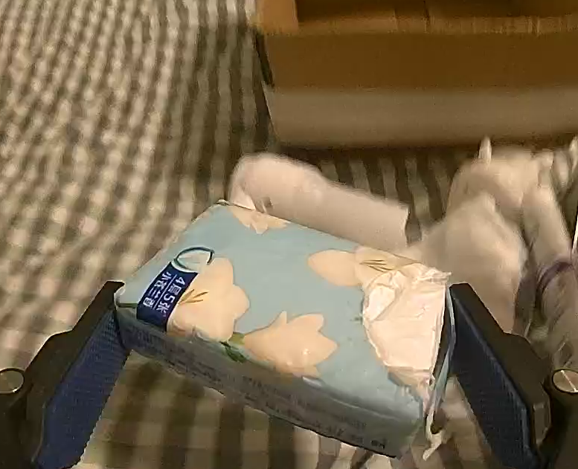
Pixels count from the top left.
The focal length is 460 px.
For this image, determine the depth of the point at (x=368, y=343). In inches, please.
It's 4.0 in away.
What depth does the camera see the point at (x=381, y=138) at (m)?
Looks like 0.300 m.
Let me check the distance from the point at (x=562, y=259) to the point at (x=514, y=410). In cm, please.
roughly 16.5 cm
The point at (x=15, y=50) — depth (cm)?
About 36.8 cm from the camera.
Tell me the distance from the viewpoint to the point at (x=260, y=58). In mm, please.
Looks like 256 mm.
